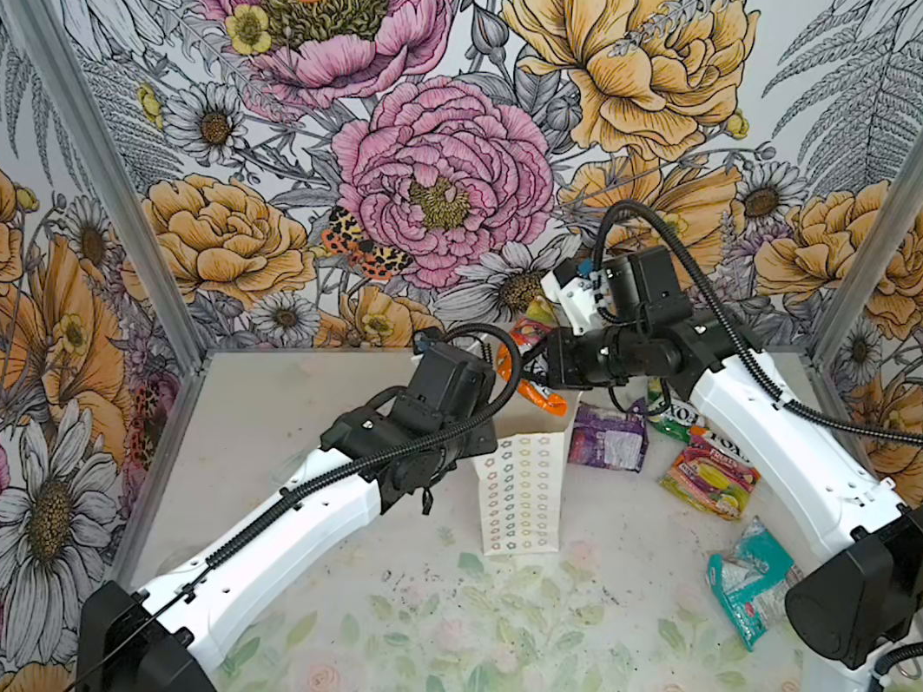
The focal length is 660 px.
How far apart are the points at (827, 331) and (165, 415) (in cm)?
122.4
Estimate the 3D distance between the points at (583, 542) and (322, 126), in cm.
71.6
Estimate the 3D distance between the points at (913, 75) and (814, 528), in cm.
74.5
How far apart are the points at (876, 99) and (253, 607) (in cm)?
102.7
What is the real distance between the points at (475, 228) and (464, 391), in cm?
54.6
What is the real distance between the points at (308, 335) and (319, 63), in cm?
50.4
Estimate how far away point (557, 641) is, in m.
0.892
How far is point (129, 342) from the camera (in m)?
1.065
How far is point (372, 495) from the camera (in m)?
0.528
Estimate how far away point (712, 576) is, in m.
0.911
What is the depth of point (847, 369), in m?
1.207
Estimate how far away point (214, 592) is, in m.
0.449
